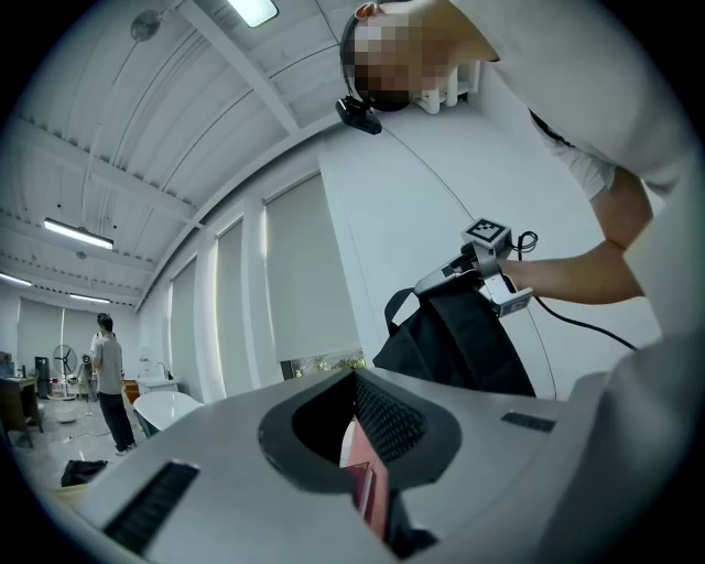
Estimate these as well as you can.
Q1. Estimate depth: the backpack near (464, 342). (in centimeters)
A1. Approximately 19 cm

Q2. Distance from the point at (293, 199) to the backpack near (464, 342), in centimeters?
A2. Approximately 175 cm

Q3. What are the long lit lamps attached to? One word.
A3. Ceiling

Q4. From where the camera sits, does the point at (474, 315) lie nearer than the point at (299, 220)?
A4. Yes

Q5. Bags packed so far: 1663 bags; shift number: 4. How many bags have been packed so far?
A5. 1663 bags

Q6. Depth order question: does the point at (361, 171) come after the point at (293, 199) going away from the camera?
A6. No

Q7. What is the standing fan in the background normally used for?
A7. It is used to move air and keep people cool.

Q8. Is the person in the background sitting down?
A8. No, the person in the background is standing.

